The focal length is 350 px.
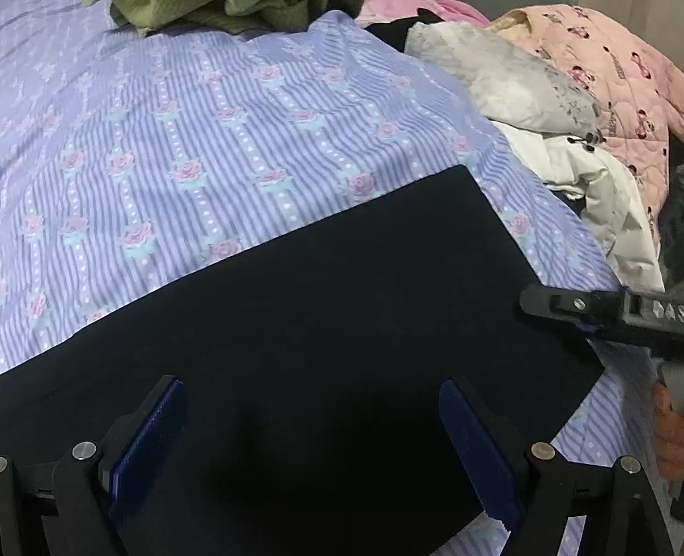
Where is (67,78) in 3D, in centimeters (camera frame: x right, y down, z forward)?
(-38.1, -29.1, 31.8)

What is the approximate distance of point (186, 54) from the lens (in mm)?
318

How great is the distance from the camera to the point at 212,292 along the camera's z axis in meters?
0.193

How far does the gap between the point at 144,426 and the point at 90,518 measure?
37 mm

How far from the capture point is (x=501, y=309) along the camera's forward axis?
0.205 meters

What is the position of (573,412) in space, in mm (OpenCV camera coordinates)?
(154, 86, 180)

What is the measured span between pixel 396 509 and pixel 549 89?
0.447 meters

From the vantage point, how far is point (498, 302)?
0.207 metres

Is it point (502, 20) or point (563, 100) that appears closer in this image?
point (563, 100)

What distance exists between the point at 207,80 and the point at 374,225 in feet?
0.764

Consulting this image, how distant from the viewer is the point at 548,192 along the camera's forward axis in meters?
0.272

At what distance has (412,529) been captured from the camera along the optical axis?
0.145m

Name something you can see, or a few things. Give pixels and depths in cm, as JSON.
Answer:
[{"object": "lilac striped rose-print bedsheet", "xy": [102, 139], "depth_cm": 25.1}]

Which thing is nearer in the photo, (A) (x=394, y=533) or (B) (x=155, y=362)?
(A) (x=394, y=533)

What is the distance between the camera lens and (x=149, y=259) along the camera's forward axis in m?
0.202

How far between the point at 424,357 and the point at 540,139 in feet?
1.081

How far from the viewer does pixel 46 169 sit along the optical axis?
23.7 cm
